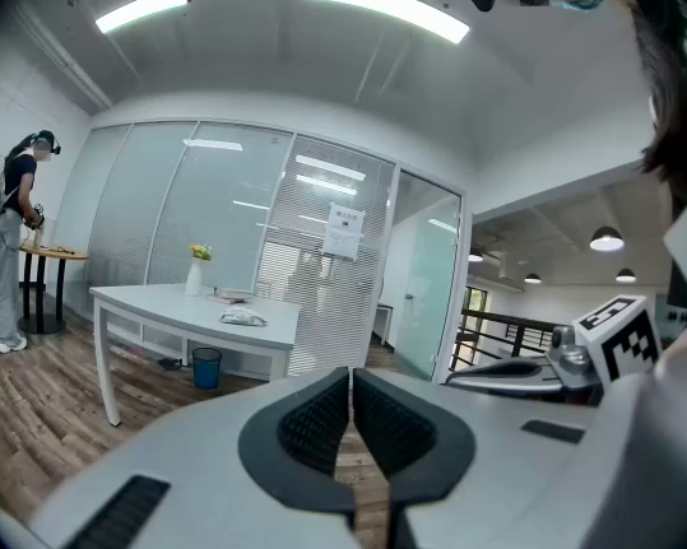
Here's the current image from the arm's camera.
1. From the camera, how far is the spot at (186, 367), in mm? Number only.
1404
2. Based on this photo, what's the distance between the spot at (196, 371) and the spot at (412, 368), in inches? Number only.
94.2
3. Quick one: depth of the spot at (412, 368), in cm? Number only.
232.2
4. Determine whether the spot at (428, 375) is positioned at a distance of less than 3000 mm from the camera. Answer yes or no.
yes
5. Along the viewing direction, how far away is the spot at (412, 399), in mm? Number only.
69
